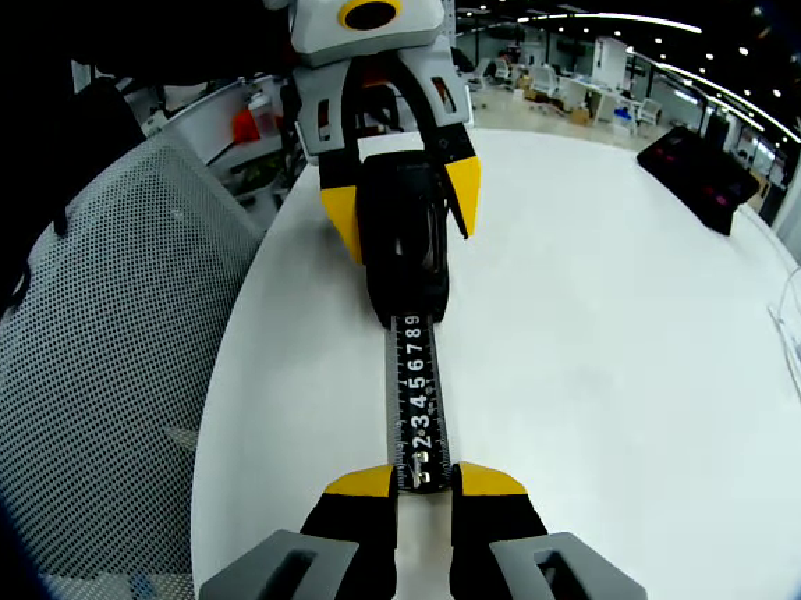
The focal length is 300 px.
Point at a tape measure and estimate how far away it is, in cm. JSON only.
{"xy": [420, 451], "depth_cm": 11.7}
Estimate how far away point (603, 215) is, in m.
0.251
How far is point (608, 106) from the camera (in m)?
2.542
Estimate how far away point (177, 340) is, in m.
0.164
